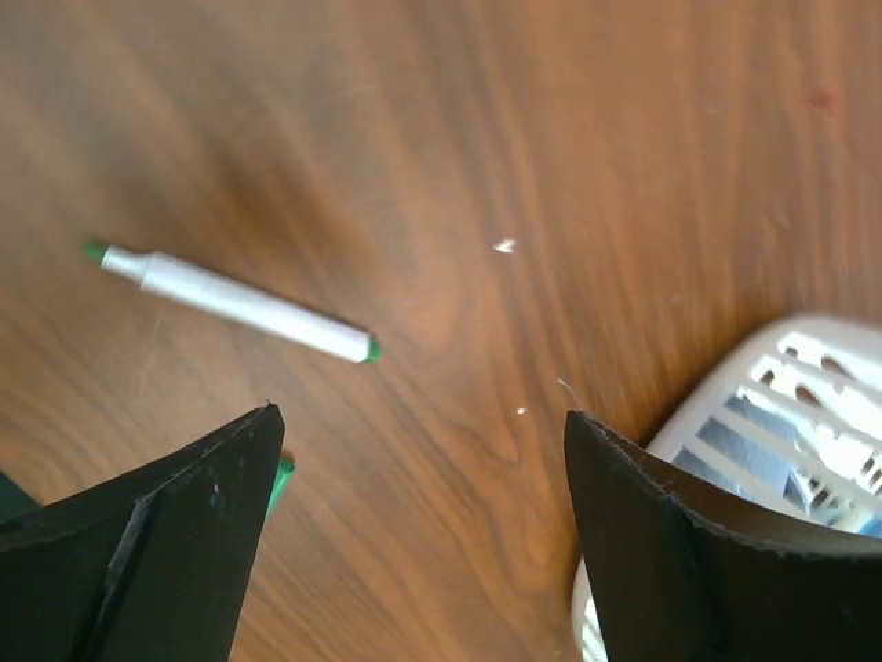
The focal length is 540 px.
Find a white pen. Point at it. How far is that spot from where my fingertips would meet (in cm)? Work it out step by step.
Where the fingertips would meet: pixel (419, 424), depth ≈ 14.8 cm
White pen: pixel (163, 275), depth ≈ 18.9 cm
Ahead = object depth - fingertip depth = 18.9 - 14.8 = 4.1 cm
Right of the fingertips ≈ -9.4 cm
Down from the fingertips ≈ -4.6 cm
Straight-line distance = √(ahead² + right² + down²) = √(4.1² + (-9.4)² + (-4.6)²) = 11.2 cm
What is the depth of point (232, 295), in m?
0.202
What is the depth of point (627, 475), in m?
0.098
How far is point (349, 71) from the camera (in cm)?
19.4
